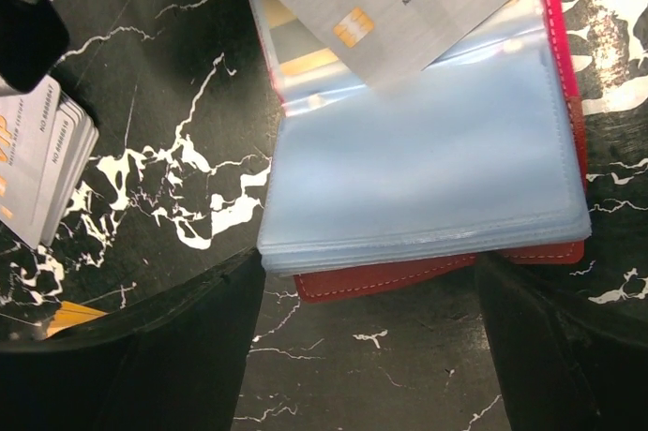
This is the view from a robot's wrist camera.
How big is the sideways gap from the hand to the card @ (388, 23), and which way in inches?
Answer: Right by 0.3 in.
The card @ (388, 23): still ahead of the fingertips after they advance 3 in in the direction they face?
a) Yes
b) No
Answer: b
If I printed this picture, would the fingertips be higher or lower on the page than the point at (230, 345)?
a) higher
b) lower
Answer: a
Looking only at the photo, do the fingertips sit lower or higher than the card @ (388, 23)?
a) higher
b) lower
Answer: b
